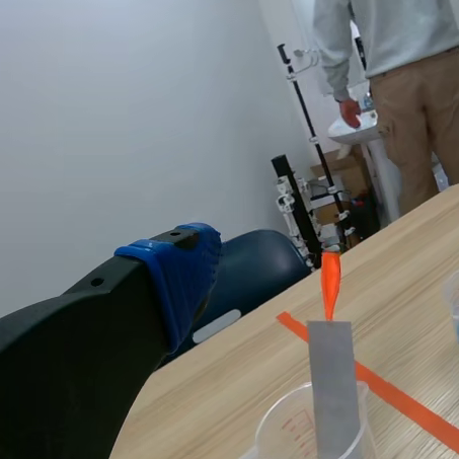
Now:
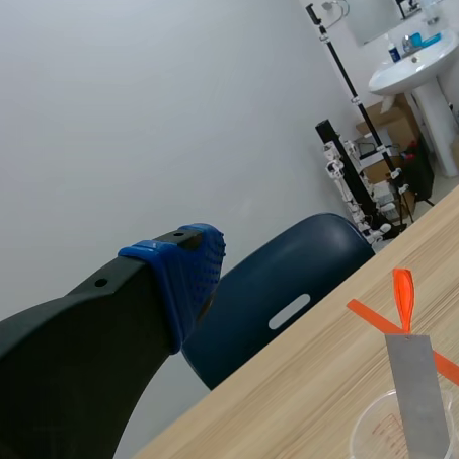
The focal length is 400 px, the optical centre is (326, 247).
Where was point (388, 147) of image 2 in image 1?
[340, 192]
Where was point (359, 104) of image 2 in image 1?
[316, 144]
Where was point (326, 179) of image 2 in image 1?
[275, 213]
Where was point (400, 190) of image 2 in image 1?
[346, 233]
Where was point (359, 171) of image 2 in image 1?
[308, 210]
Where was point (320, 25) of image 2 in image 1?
[289, 65]
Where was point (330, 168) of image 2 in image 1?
[281, 201]
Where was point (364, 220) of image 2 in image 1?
[308, 257]
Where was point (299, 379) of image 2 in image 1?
[214, 386]
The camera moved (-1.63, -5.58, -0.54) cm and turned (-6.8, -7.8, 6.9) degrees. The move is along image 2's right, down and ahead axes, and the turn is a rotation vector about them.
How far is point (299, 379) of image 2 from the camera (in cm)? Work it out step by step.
Match in image 1: (214, 386)
Lens distortion: small
Corrected for the turn = (214, 386) rotated by (6.8, 7.8, -6.9) degrees = (287, 340)
Disparity in y = 340 - 379 = -39 px
Pixels from centre = 340 - 247 = 93 px
Depth = (focal length * move down - pixels from centre * move ahead) / disparity = (400 * (-5.58) - 93 * (-0.54)) / (-39) = (-2232 - (-50.22)) / (-39) = -2181.78 / (-39) = 55.9 cm
